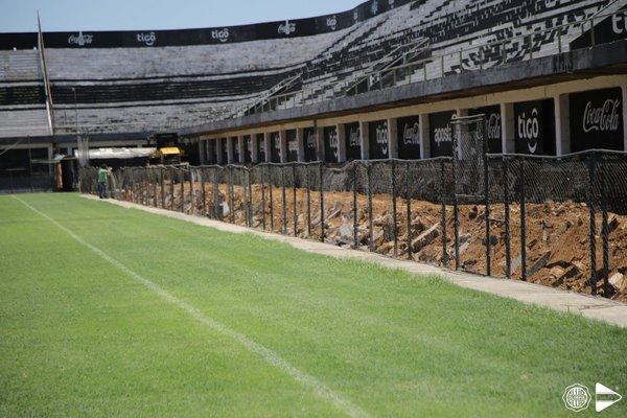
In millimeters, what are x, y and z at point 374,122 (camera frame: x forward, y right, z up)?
(45094, 2783, 3925)

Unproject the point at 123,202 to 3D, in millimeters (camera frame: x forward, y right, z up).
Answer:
(50625, -9693, 347)

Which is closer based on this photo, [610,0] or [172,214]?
[610,0]

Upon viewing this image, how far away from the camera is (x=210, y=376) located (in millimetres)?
8672

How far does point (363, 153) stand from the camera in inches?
1800

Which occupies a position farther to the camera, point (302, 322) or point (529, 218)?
point (529, 218)

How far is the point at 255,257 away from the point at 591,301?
8574mm

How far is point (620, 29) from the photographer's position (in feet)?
83.4

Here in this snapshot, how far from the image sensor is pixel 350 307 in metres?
12.4

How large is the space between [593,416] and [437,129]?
30.8m

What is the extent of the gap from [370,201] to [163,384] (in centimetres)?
1230

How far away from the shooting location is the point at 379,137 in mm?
44219

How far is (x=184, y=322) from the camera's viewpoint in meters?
11.7

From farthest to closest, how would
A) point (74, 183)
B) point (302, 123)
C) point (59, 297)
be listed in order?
1. point (74, 183)
2. point (302, 123)
3. point (59, 297)

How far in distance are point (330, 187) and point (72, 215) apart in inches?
425

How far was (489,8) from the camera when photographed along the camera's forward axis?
4491 cm

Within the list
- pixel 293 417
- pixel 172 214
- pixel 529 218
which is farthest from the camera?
pixel 172 214

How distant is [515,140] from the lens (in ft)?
104

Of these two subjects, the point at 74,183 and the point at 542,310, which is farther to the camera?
the point at 74,183

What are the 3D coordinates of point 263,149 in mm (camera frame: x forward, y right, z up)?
(65625, -3288, 3911)

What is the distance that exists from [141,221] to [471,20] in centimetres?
2014

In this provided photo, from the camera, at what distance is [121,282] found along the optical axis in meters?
16.0

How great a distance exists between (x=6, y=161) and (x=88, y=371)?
73260mm
